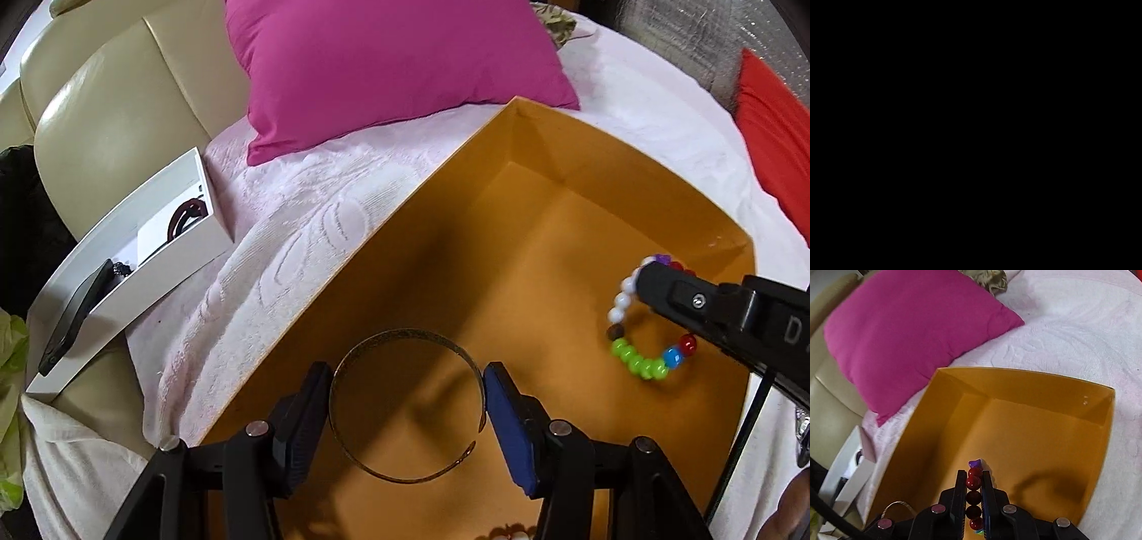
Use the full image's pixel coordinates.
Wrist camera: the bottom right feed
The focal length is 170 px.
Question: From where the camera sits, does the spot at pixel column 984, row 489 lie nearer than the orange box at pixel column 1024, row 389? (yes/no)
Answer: Yes.

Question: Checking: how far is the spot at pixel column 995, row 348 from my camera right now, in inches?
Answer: Around 12.1 in.

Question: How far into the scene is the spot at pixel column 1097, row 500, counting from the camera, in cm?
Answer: Around 11.1 cm.

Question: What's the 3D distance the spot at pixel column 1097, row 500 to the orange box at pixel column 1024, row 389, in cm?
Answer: Around 13.0 cm.

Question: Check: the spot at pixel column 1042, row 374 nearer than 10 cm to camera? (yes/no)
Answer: No.

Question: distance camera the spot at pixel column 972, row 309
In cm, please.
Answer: Around 30.5 cm.

